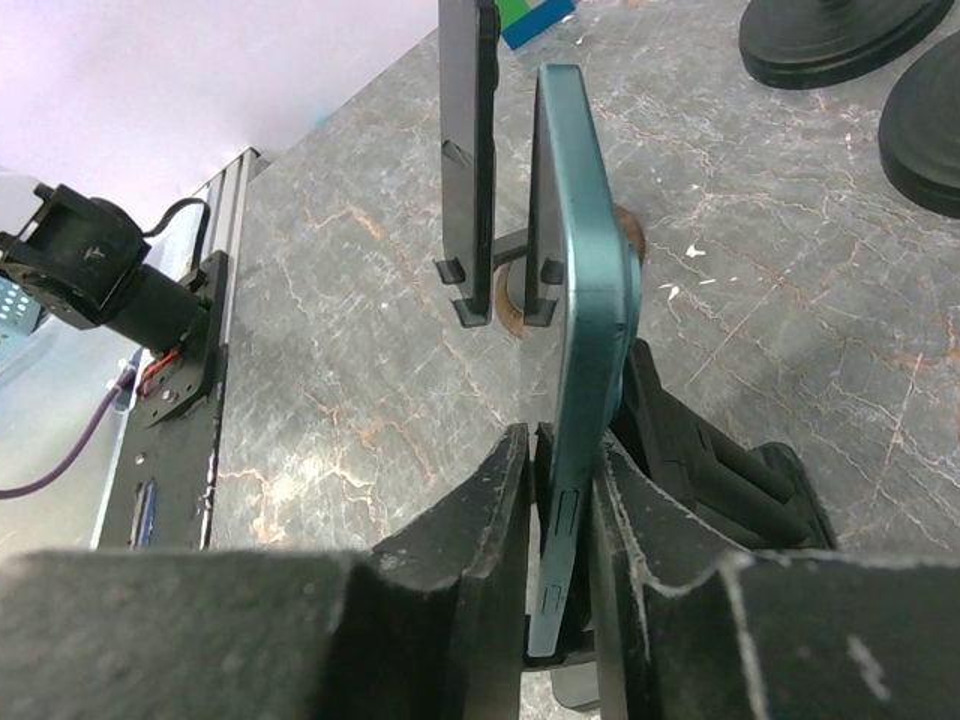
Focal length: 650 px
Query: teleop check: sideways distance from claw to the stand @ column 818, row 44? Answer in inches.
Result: 5.3 in to the right
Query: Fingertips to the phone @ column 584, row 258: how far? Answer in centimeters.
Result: 6.9 cm
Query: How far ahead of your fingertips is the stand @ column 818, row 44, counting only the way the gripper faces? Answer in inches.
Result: 10.3 in
